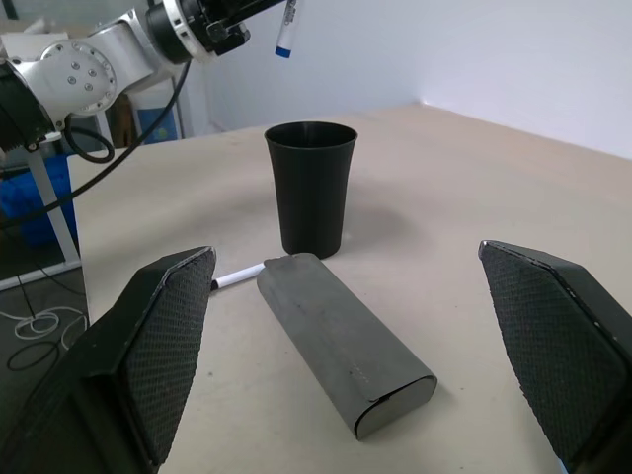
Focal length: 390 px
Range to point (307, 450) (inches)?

8.3 in

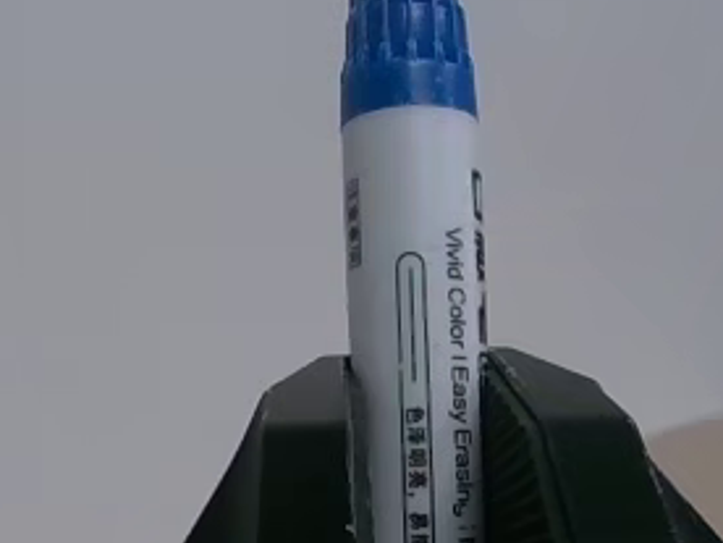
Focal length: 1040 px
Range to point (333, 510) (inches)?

2.7 in

